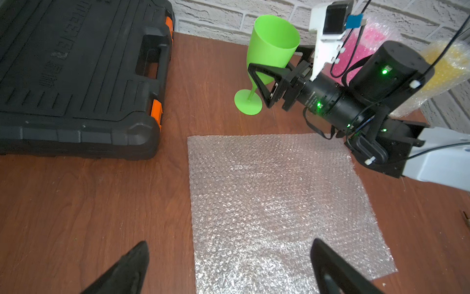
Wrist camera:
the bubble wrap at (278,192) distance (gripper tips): 10.2 inches
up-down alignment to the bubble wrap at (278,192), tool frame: down by 5.3 inches
